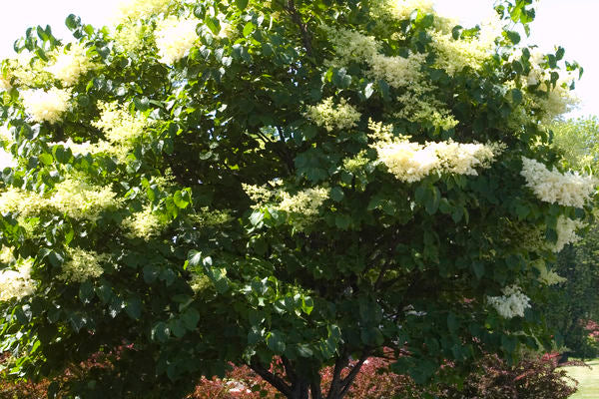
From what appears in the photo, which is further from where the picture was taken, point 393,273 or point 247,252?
point 393,273

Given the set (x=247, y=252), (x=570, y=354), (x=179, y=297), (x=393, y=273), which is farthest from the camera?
(x=570, y=354)

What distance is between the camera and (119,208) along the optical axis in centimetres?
377

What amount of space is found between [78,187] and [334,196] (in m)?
1.49

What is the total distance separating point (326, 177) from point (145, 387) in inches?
85.6

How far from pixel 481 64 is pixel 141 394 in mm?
3468

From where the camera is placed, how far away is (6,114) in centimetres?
428

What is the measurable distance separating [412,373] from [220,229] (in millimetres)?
1582

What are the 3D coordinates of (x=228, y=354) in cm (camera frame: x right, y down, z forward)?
(-44, 95, 397)

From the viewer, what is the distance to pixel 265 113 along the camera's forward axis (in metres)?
4.50

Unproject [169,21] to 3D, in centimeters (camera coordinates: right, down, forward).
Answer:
(-91, -124, 452)

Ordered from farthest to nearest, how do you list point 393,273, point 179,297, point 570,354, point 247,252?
1. point 570,354
2. point 393,273
3. point 247,252
4. point 179,297

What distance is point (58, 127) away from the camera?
4.59m

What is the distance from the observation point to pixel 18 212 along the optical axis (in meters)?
3.65

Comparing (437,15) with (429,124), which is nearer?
(429,124)

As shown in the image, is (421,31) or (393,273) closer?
(421,31)

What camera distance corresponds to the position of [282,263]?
487 cm

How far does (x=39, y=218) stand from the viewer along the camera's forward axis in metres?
3.62

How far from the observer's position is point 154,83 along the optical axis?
5.02m

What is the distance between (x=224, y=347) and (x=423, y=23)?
8.30 feet

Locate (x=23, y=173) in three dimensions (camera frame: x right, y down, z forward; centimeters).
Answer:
(-175, -17, 411)

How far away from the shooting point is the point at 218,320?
4207 mm

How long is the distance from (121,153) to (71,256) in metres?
0.73
